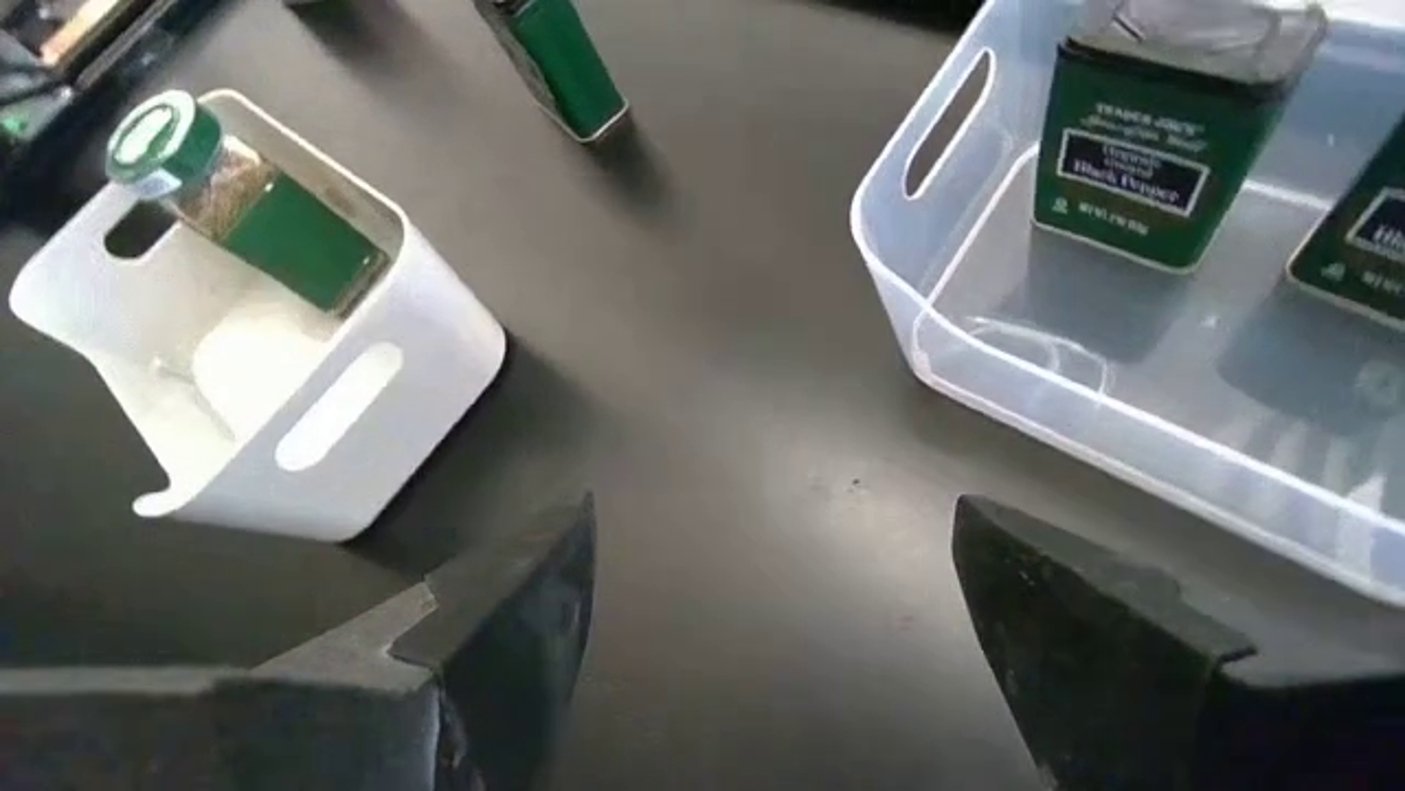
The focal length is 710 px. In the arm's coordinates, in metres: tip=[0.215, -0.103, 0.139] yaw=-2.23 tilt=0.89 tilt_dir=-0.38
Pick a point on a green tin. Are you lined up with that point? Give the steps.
Green tin: at (1349, 262)
Where the gripper would land if lowered straight down: (882, 645)
Gap right in the picture ≈ 0.152 m
Gap up in the picture ≈ 0.100 m
Picture right, in the arm's axes = (cos(yaw), sin(yaw)) = (cos(-2.23), sin(-2.23)) = (-0.612, -0.790)
Picture up, in the arm's axes = (-sin(yaw), cos(yaw)) = (0.790, -0.612)
Move = gap right × picture right + gap up × picture up = 0.152 × (-0.612, -0.790) + 0.100 × (0.790, -0.612) = (-0.014, -0.181) m
New position = tip + move = (0.215, -0.103) + (-0.014, -0.181) = (0.201, -0.284) m
Distance to move = √((-0.014)² + (-0.181)²) = 0.182 m
Lined up (within 0.02 m)? 0.182 ≥ 0.02, so no
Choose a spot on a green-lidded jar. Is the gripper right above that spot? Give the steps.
Green-lidded jar: at (187, 165)
Where the gripper would land if lowered straight down: (882, 645)
Gap right in the picture ≈ -0.234 m
Gap up in the picture ≈ 0.173 m
Picture right, in the arm's axes = (cos(yaw), sin(yaw)) = (cos(-2.23), sin(-2.23)) = (-0.612, -0.790)
Picture up, in the arm's axes = (-sin(yaw), cos(yaw)) = (0.790, -0.612)
Move = gap right × picture right + gap up × picture up = -0.234 × (-0.612, -0.790) + 0.173 × (0.790, -0.612) = (0.280, 0.079) m
New position = tip + move = (0.215, -0.103) + (0.280, 0.079) = (0.495, -0.024) m
Distance to move = √(0.280² + 0.079²) = 0.291 m
Lined up (within 0.02 m)? 0.291 ≥ 0.02, so no
